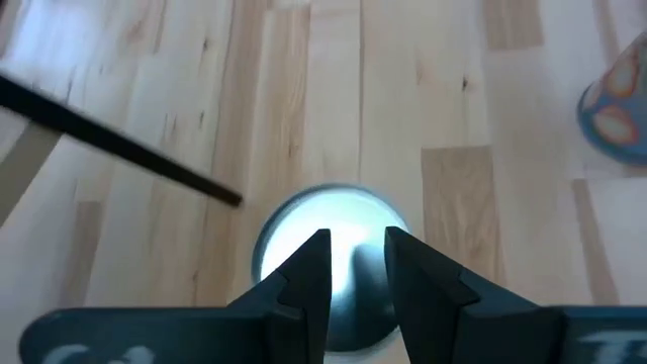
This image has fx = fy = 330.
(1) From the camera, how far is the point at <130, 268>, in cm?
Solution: About 26.1 cm
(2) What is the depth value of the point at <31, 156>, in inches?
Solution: About 4.6 in
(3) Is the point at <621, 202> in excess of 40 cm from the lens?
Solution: No
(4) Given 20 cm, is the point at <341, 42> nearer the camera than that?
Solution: No
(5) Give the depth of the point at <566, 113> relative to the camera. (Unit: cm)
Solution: About 21.7 cm
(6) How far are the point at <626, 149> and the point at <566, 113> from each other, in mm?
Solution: About 41 mm
